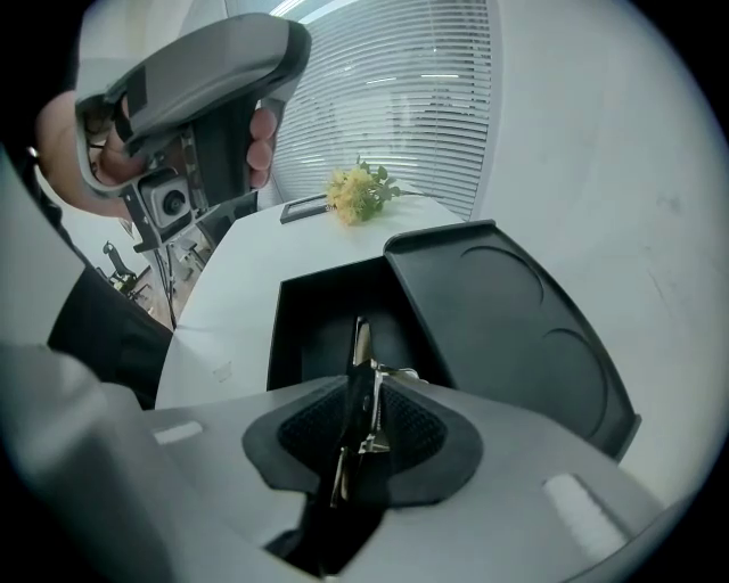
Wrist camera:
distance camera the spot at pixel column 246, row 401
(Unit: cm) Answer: Approx. 6.8 cm.
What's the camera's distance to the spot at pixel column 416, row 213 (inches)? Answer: Approx. 14.5 in.
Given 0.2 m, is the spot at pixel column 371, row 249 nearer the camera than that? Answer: No.
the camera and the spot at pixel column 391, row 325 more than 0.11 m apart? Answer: Yes.
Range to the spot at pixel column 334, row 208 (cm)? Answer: Approx. 42.2 cm.
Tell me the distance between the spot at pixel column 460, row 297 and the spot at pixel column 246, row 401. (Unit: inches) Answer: Approx. 5.9 in.
